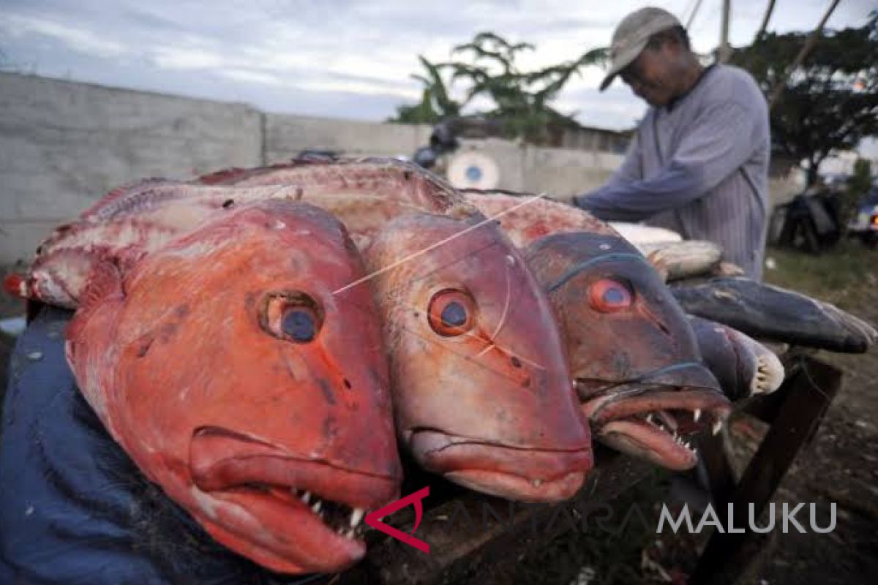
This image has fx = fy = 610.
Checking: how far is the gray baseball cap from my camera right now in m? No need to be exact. Its depth is about 1.5 m.
